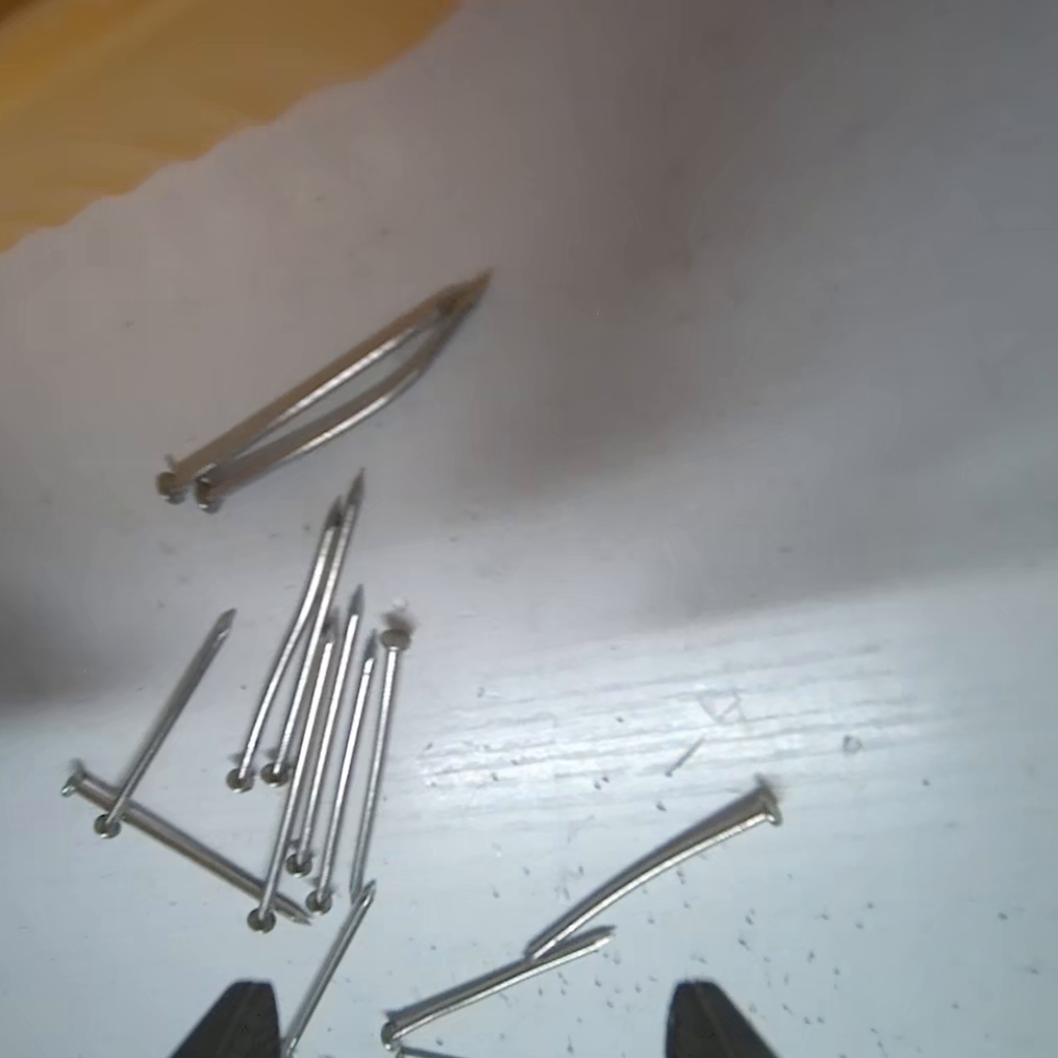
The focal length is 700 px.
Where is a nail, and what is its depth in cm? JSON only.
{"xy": [755, 809], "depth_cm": 14.8}
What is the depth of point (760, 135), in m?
0.11
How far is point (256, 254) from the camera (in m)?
0.13
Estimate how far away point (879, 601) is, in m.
0.13
